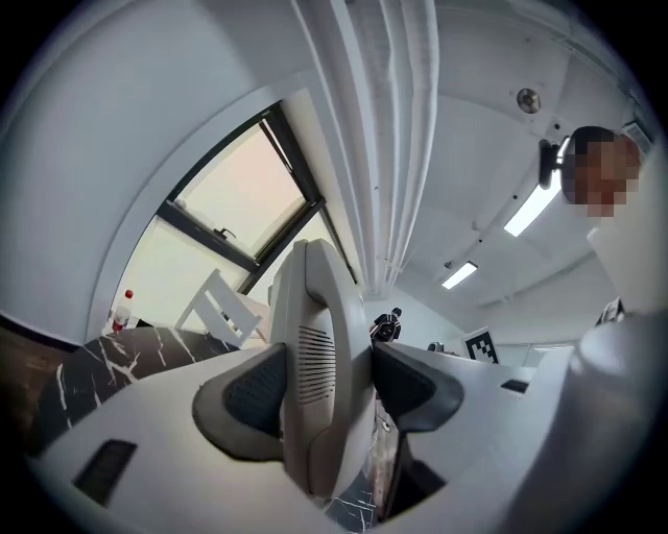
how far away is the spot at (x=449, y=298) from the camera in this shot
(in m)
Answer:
3.97 m.
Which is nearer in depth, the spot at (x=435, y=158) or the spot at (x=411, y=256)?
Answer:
The spot at (x=435, y=158).
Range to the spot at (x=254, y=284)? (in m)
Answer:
1.32 m.
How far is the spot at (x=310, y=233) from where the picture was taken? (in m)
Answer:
1.71 m.
